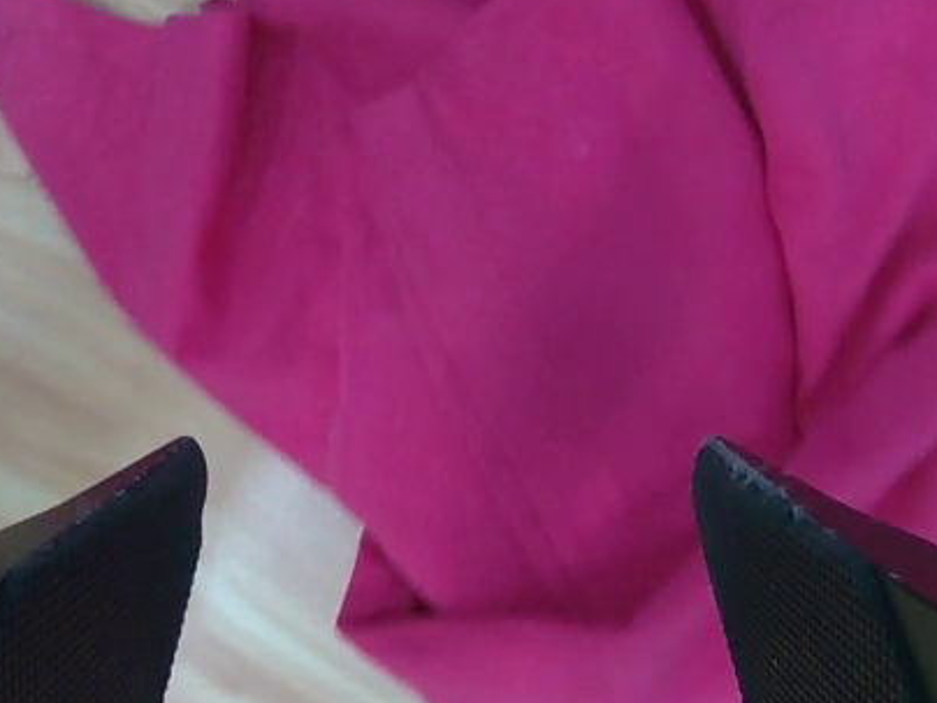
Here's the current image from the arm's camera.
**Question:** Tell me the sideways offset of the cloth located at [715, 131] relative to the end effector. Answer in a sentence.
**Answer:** Seen from the wrist camera, the cloth is offset from the fingertips by 2.7 in to the right.

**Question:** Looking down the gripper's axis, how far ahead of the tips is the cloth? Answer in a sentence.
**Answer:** Moving straight along its axis, the tool tip reaches the level of the cloth after 4.4 in.

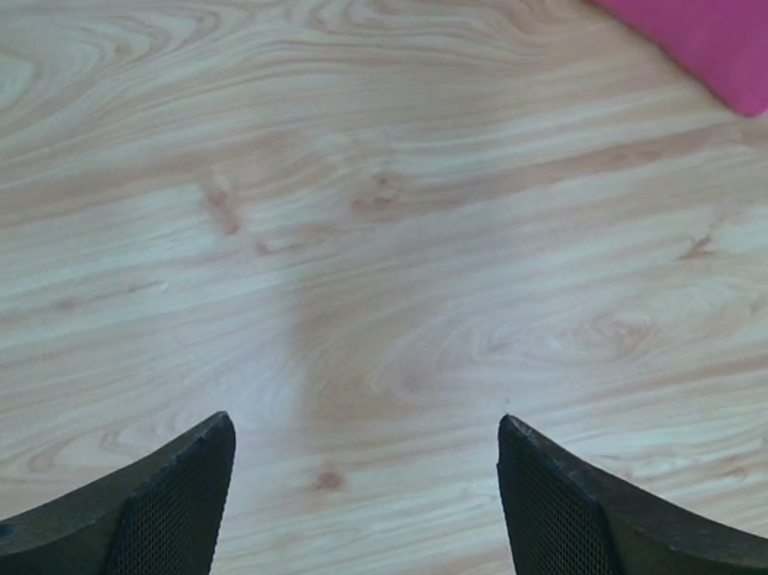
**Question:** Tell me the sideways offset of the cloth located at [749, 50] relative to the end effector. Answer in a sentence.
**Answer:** Seen from the wrist camera, the cloth is offset from the fingertips by 8.7 in to the right.

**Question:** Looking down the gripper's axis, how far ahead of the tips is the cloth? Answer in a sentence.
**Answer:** Moving straight along its axis, the tool tip reaches the level of the cloth after 10.5 in.

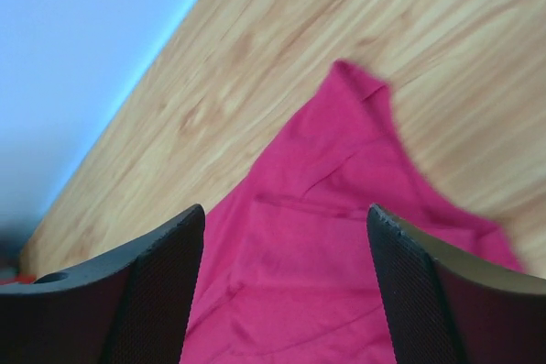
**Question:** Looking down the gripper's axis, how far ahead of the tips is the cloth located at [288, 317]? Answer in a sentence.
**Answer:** Moving straight along its axis, the tool tip reaches the level of the cloth after 0.8 in.

